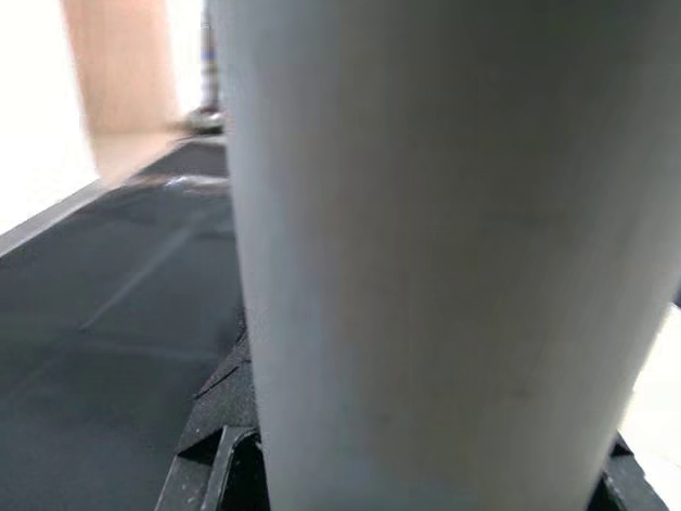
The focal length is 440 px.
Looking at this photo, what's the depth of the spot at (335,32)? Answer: 3.5 centimetres
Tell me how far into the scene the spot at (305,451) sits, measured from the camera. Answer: 5.7 centimetres
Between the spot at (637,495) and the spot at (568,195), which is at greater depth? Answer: the spot at (637,495)
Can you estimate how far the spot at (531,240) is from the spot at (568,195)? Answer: 0.5 centimetres
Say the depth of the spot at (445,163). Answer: 3.8 centimetres
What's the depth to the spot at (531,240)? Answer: 4.0 centimetres
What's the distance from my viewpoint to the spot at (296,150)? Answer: 4.0 centimetres
